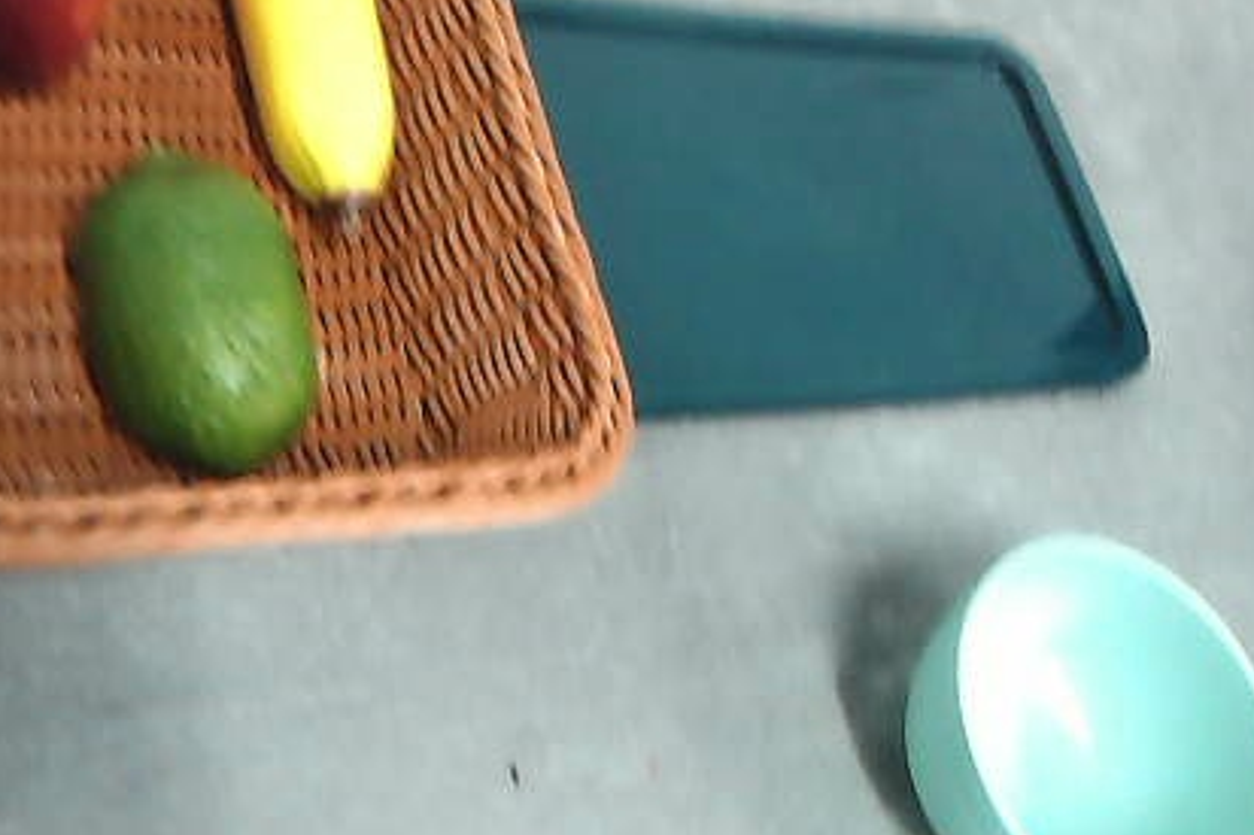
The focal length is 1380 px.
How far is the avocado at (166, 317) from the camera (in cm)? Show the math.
True size: about 5.2 cm
Edge pixels: (87, 334), (304, 290)
Apparent size = sqrt((304 - 87)^2 + (334 - 290)^2) = 221 px
Depth = focal length * true size / apparent size = 1380 * 5.2 / 221 = 32.5 cm
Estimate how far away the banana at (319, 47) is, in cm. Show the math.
True size: about 3.8 cm
Edge pixels: (247, 61), (382, 36)
Apparent size = sqrt((382 - 247)^2 + (61 - 36)^2) = 137 px
Depth = focal length * true size / apparent size = 1380 * 3.8 / 137 = 38.3 cm
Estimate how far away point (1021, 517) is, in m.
0.495
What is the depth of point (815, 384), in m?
0.472
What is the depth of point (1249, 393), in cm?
57.4
